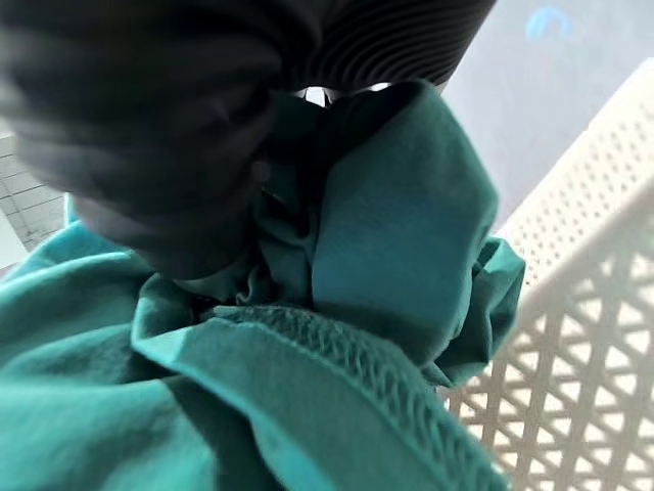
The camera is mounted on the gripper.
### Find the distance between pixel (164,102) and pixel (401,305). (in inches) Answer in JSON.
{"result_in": 2.4}

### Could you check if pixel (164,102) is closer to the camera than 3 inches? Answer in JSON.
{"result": true}

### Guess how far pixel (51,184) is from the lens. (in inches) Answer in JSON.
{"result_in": 2.5}

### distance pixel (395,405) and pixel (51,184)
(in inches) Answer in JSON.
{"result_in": 3.2}

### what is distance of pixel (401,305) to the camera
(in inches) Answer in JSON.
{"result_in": 3.0}

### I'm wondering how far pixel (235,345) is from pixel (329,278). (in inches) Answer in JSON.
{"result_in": 1.0}

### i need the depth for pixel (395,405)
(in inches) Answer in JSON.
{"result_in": 2.6}

